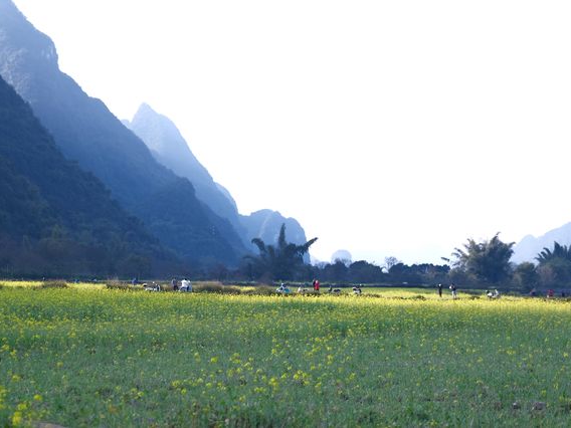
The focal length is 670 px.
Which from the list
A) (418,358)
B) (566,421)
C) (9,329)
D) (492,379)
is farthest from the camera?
(9,329)

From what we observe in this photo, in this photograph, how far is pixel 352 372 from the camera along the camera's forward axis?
47.2 ft

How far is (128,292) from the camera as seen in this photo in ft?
132

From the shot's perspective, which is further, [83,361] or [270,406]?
[83,361]

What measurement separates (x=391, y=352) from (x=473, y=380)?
153 inches

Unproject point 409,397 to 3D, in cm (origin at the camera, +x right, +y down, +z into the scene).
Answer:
(223, 330, 1201)

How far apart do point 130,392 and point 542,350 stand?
1194 cm

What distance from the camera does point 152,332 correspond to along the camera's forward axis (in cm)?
2014

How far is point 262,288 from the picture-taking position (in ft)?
177

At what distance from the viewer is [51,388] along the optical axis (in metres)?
12.1

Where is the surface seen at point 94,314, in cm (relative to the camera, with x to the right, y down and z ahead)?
(-742, 394, 2610)

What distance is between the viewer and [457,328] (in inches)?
962

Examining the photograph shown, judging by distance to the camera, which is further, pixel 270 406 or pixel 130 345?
pixel 130 345

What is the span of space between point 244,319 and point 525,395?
542 inches

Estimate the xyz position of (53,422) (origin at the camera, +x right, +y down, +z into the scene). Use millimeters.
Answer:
(-3360, 3026, 9718)

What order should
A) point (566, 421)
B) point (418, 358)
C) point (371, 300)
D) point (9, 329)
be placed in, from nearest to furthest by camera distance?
point (566, 421), point (418, 358), point (9, 329), point (371, 300)

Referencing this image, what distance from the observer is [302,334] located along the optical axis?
70.7ft

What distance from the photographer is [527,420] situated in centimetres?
1083

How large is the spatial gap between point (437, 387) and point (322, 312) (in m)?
16.0

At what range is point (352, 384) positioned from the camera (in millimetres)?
13056

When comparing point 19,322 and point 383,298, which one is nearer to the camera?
point 19,322

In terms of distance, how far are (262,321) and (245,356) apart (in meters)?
8.11

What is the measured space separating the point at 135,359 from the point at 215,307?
1412 cm
